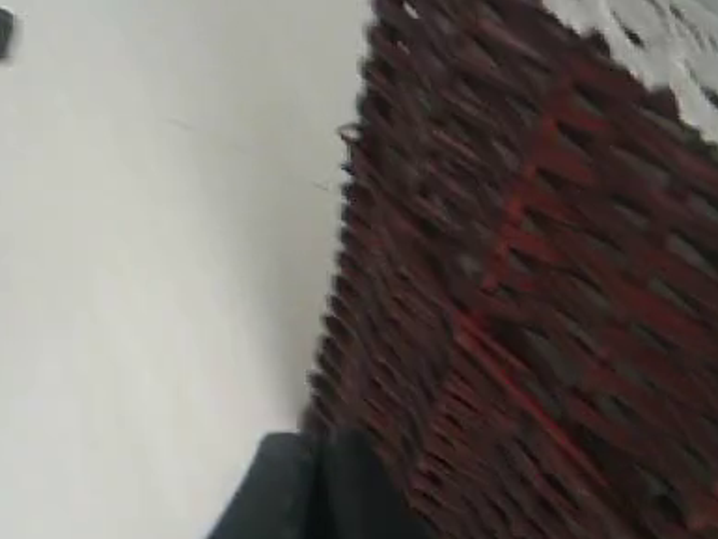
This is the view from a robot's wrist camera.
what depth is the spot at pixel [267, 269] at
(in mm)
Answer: It's about 564 millimetres away.
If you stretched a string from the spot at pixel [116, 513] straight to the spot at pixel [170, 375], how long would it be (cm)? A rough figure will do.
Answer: I'd say 8 centimetres.
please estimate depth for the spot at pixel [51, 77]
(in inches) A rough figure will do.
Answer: 26 inches from the camera.
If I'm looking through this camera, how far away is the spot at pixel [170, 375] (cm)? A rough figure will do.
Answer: Close to 50 centimetres.
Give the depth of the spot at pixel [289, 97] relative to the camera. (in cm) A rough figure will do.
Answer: I'd say 68 centimetres.
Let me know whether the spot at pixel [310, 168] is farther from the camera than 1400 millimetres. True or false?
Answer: false
